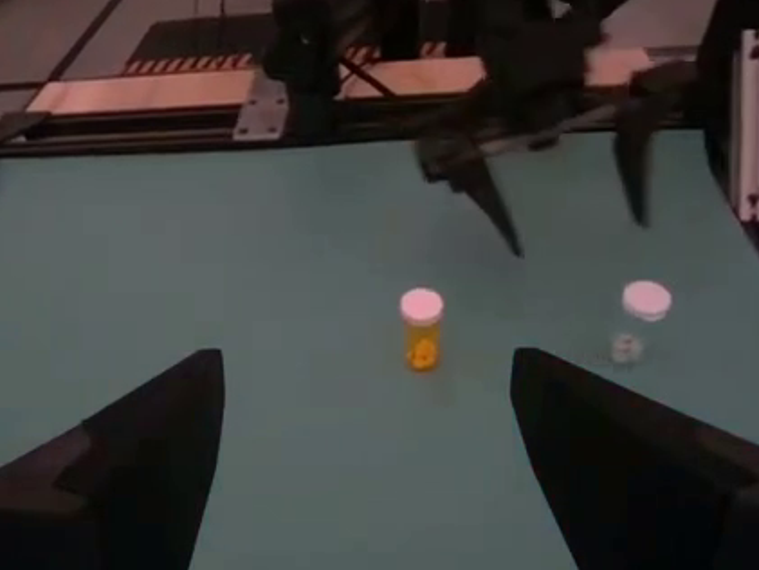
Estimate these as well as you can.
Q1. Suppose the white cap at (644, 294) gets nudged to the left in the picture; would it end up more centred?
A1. Yes.

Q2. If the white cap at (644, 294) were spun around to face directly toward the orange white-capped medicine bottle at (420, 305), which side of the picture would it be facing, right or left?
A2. Left.

